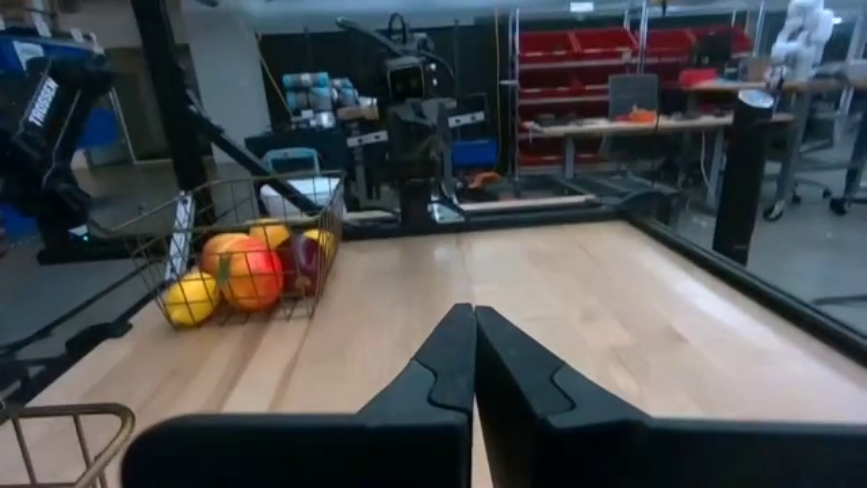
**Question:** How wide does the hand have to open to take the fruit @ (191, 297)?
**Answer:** 6 cm

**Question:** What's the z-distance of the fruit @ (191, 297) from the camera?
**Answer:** 49 cm

